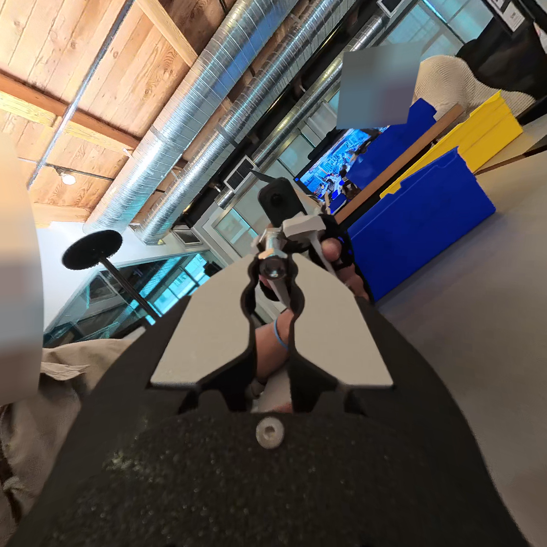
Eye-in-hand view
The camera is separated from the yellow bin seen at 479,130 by 0.5 m.
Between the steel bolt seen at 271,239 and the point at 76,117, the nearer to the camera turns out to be the steel bolt seen at 271,239.
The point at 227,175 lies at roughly 4.8 m from the camera.
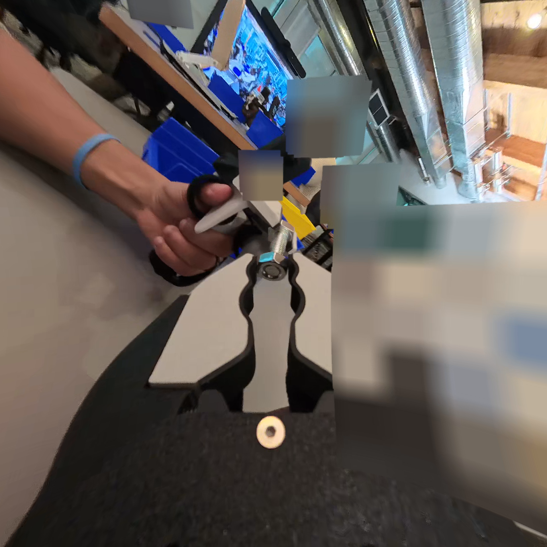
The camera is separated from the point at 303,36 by 3.8 m.
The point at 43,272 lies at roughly 0.2 m from the camera.
